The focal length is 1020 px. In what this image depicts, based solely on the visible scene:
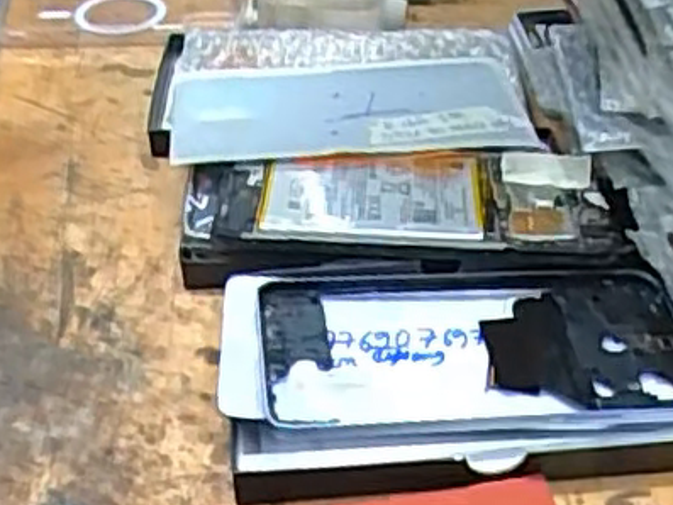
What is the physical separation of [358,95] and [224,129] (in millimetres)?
70

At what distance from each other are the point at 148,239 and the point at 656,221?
0.706ft

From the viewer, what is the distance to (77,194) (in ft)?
1.581

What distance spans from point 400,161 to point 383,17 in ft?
0.489

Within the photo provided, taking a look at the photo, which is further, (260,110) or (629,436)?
(260,110)

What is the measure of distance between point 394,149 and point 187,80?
0.370 ft

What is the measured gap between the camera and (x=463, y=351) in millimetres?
389

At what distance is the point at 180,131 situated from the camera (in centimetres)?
47.8

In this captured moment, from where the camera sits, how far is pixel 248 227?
41.9cm

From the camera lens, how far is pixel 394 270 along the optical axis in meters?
0.410

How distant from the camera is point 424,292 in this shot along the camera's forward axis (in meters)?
0.406

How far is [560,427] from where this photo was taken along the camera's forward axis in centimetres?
35.7

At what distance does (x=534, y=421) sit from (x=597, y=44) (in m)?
0.175

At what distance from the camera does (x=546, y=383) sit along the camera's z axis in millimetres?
377

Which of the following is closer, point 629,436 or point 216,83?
point 629,436

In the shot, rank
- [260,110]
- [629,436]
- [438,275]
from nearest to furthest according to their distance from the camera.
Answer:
[629,436] < [438,275] < [260,110]

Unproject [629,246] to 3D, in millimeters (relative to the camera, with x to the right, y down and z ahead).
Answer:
(120, -3, 418)

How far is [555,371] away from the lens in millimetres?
382

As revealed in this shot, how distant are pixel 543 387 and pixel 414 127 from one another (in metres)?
0.151

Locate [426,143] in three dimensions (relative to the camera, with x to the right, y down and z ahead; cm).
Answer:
(4.1, -5.0, 46.8)

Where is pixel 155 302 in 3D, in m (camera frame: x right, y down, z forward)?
(-0.075, 0.020, 0.425)

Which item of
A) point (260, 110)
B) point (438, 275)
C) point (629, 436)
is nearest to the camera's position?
point (629, 436)

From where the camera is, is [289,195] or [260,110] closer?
[289,195]
